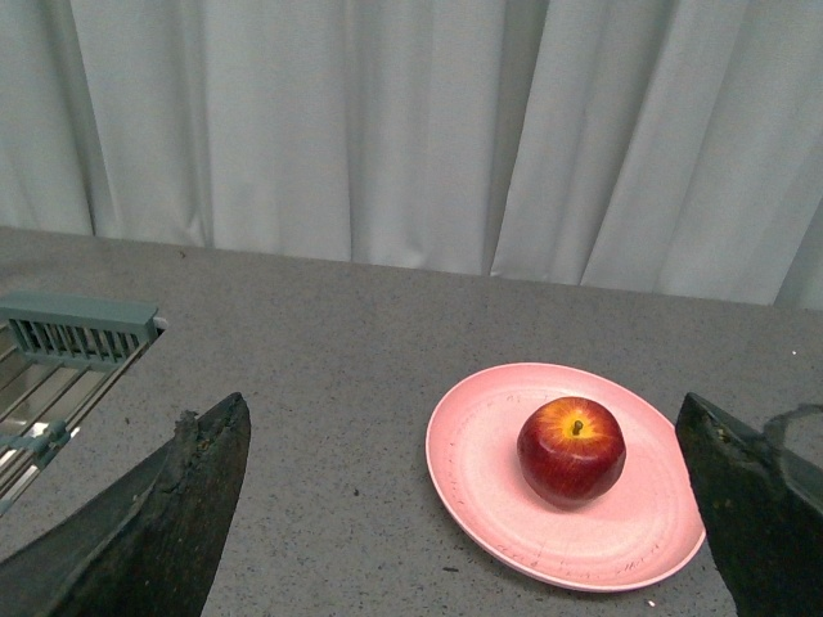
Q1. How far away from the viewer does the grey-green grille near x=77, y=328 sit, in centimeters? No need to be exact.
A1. 62 cm

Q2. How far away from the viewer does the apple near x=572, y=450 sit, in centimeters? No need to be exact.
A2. 37 cm

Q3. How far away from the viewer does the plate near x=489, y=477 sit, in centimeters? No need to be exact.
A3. 43 cm

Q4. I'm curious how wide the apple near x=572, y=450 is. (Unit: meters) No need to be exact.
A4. 0.08 m

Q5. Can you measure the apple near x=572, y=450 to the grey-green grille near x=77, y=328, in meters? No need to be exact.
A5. 0.58 m

